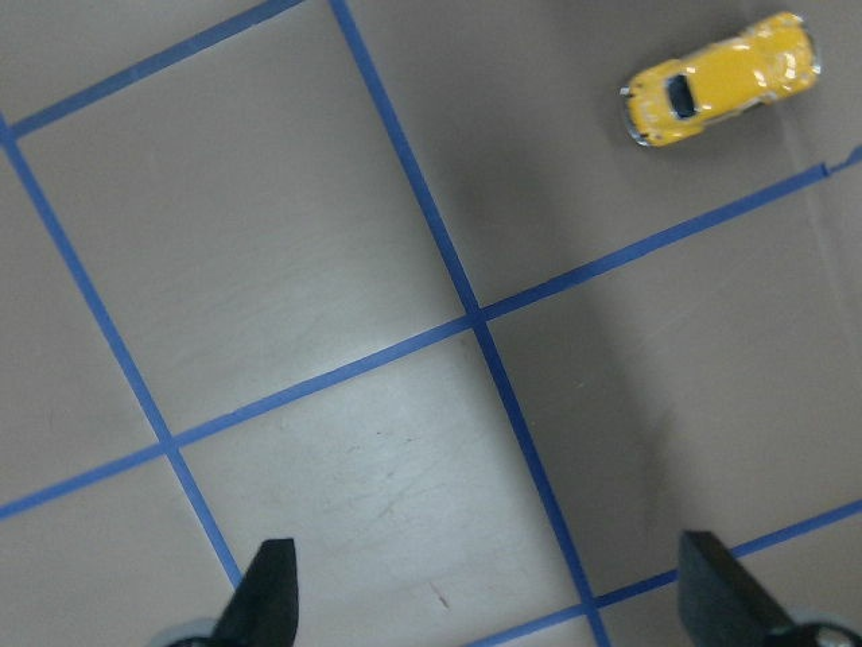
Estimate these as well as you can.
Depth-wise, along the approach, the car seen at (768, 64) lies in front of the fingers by 9.4 inches.
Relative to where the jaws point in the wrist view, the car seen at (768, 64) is 7.6 inches up.
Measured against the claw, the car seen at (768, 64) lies right.
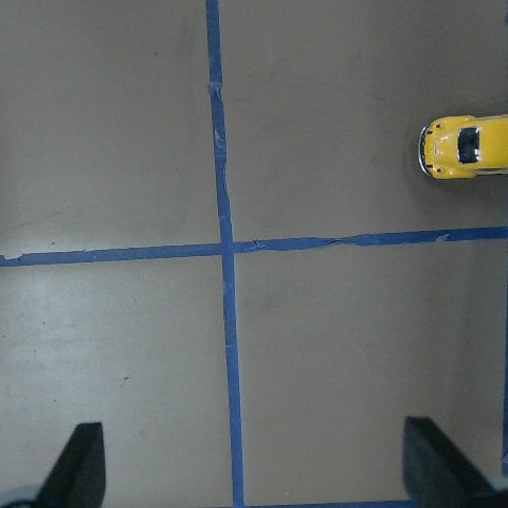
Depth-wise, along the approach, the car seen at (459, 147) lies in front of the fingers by 8.6 inches.
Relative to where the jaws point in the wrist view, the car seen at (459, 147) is 4.7 inches up.
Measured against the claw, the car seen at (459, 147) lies right.
